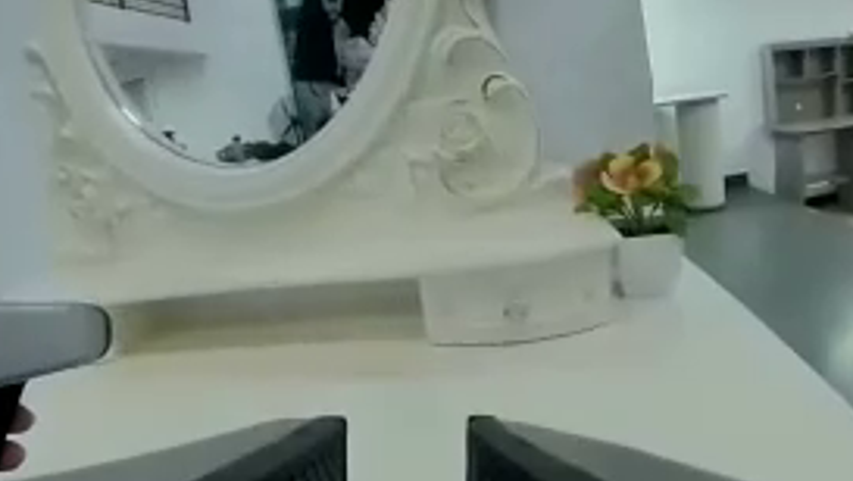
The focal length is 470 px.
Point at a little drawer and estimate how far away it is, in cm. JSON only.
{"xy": [513, 298], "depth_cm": 39.0}
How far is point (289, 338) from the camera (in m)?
0.50
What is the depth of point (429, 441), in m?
0.31
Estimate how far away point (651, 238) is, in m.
0.41
